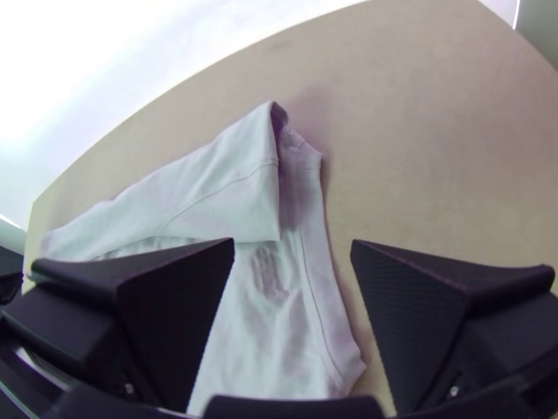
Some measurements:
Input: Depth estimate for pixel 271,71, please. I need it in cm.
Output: It's about 29.7 cm away.
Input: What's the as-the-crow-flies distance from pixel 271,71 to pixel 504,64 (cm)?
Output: Roughly 28.1 cm.
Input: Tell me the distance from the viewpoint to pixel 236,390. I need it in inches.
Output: Somewhere near 7.4 in.
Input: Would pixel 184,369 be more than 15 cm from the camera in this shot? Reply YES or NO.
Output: NO
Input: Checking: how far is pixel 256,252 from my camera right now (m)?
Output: Around 0.225 m.
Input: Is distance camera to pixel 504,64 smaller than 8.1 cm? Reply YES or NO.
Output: NO
